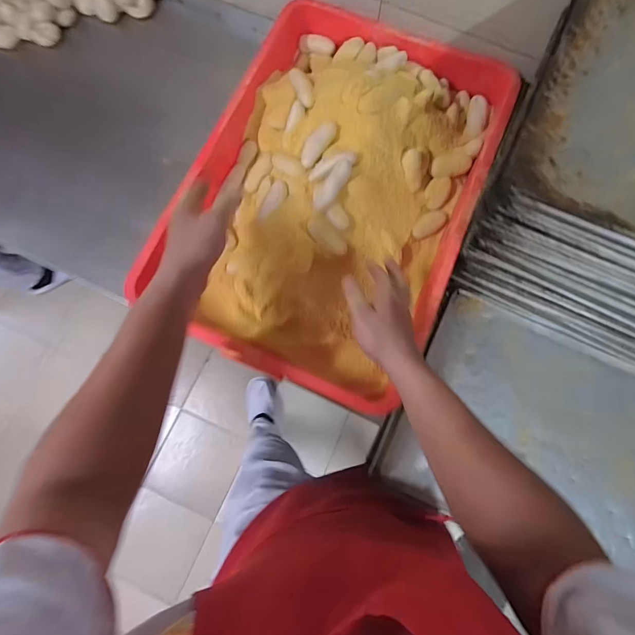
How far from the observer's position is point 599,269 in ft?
1.40

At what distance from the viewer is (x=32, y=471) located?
284 mm

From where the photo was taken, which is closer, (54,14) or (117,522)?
(117,522)

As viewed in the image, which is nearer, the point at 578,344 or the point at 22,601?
the point at 22,601

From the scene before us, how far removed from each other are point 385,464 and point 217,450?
3.460 feet

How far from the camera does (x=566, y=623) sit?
0.22 m

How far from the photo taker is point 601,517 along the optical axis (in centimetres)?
51.8

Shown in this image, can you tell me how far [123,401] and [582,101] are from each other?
58.6cm

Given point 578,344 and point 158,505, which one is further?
point 158,505

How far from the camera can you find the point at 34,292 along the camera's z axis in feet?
4.99

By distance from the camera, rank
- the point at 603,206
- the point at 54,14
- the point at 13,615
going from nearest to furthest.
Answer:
the point at 13,615
the point at 603,206
the point at 54,14

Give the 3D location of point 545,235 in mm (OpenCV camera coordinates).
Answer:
(264, -94, 414)

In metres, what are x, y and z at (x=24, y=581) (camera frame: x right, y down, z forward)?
(-0.157, 0.142, 0.190)

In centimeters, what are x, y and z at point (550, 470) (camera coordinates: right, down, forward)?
(35.8, 23.7, 53.9)

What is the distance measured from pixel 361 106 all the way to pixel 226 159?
0.23m

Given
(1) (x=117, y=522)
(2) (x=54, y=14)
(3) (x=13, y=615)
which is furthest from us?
(2) (x=54, y=14)

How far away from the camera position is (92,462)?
1.018ft

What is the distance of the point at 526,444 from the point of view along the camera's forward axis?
1.795 feet

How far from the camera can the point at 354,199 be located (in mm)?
556

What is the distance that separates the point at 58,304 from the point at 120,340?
1.58 m

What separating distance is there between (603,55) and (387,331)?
1.343 ft

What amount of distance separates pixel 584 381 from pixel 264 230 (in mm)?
567

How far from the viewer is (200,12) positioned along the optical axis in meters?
0.80
